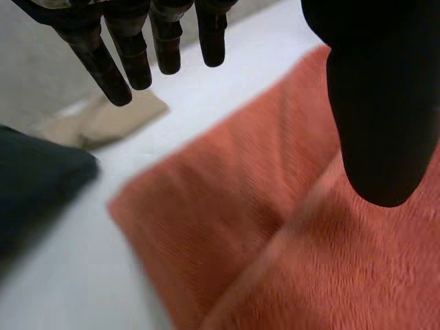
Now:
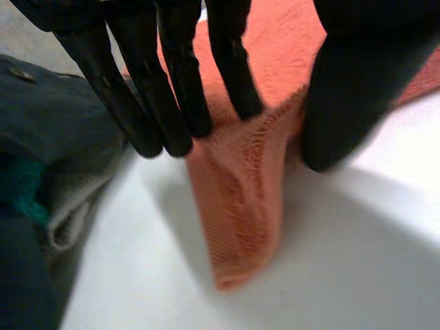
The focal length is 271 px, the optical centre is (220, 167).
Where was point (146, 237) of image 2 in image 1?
out of view
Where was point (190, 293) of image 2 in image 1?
out of view
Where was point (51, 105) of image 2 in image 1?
out of view
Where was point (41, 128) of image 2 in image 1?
out of view
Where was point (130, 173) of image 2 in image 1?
[37, 266]
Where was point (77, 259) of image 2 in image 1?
out of view
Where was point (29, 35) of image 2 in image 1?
out of view
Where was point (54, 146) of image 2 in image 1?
out of view
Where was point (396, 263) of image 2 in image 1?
out of view
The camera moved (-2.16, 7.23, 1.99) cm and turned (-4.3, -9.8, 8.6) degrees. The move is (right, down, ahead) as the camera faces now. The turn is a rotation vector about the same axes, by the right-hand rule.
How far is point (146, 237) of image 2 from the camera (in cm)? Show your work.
Match in image 1: out of view, so can't triangulate
Estimated depth ≈ 16.6 cm
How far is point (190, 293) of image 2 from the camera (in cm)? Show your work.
Match in image 1: out of view, so can't triangulate
Estimated depth ≈ 13.1 cm
